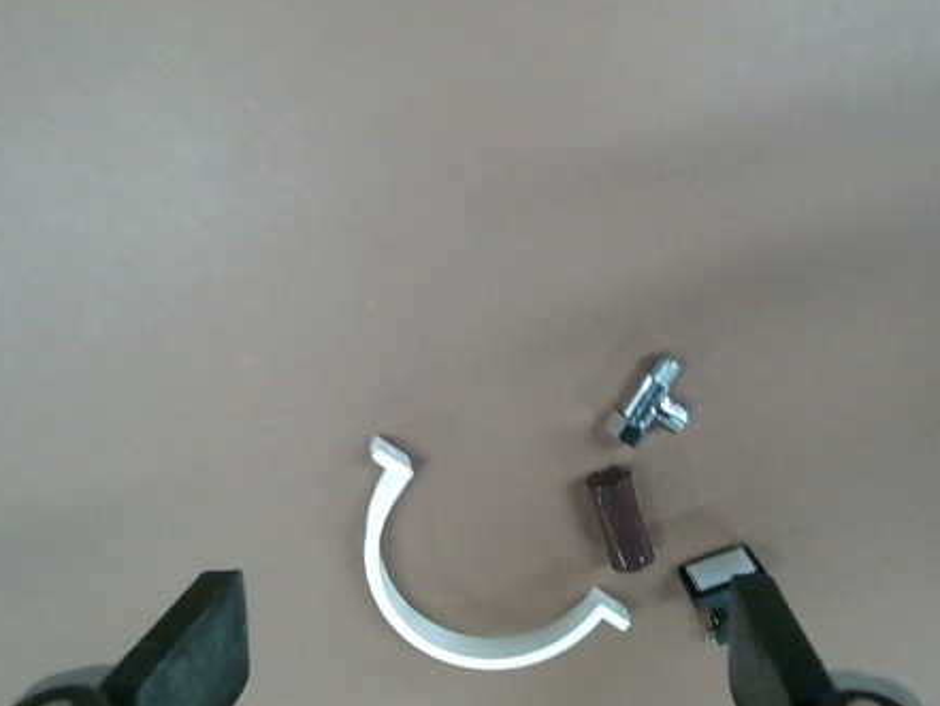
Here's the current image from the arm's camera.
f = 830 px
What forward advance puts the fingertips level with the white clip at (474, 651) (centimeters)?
34.3 centimeters

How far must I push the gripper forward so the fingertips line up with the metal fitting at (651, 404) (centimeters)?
33.9 centimeters

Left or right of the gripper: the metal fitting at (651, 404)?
right

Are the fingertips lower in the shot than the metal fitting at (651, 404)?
yes

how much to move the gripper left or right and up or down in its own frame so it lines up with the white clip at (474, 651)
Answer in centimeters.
3.2 centimeters left; 18.5 centimeters down

